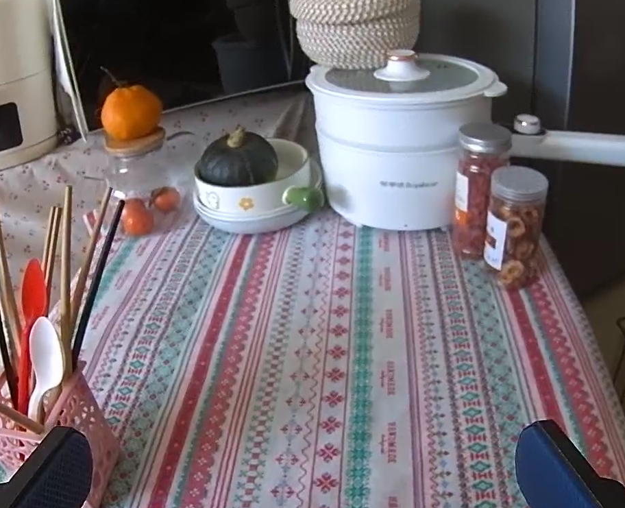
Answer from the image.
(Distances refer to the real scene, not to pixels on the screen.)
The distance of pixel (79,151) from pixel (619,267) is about 1.081 m.
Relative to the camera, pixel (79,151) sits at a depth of 0.768 m.
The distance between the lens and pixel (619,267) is 0.949 m.
